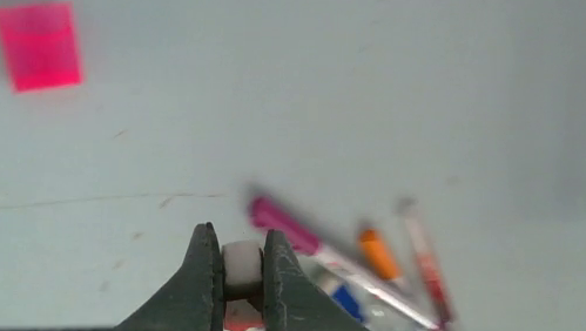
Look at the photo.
what depth is pixel (386, 254) at

28.8cm

For this photo, is pixel (287, 136) or pixel (17, 257) closer to the camera?

Pixel (17, 257)

Tell me which of pixel (12, 15) and pixel (336, 243) sits nearer to the lens.

Pixel (12, 15)

Pixel (406, 268): more than 50cm from the lens or not? Write 1 for yes and 0 for no.

0

Estimate, in the real 3D scene, the distance from pixel (336, 243) to pixel (287, 136).

6.9cm

How far from the camera would you say pixel (368, 274) is?

27.7cm

